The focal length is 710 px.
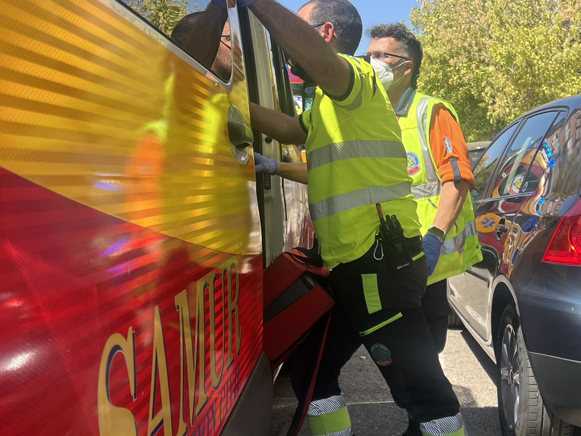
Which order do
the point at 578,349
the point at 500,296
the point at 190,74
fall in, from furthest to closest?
the point at 500,296, the point at 578,349, the point at 190,74

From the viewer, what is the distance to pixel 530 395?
10.0 feet

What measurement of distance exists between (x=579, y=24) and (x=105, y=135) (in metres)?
21.7

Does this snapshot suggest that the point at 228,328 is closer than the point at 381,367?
Yes

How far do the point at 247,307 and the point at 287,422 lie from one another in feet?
6.88

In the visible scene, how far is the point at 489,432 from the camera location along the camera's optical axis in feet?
11.9

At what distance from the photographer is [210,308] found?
1.64m

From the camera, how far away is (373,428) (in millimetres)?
3761

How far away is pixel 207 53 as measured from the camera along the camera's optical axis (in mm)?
1841

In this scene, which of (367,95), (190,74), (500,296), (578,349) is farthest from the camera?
(500,296)

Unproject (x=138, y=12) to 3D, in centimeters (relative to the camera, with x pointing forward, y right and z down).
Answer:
(135, -28, -38)

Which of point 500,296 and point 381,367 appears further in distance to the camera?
point 500,296

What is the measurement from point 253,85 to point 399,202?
4.07 feet

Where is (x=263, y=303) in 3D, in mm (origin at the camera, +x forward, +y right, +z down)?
(2418, -90, 291)

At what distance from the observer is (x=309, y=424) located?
2558 millimetres

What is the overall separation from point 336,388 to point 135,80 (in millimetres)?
1585

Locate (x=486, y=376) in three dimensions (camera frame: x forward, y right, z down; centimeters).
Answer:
(454, 128, 104)

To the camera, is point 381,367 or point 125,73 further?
point 381,367

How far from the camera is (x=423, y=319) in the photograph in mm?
2398

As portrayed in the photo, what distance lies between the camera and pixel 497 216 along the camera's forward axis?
147 inches

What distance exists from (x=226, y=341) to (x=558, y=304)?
157 cm

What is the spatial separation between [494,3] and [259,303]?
83.9 feet

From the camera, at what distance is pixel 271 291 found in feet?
8.26
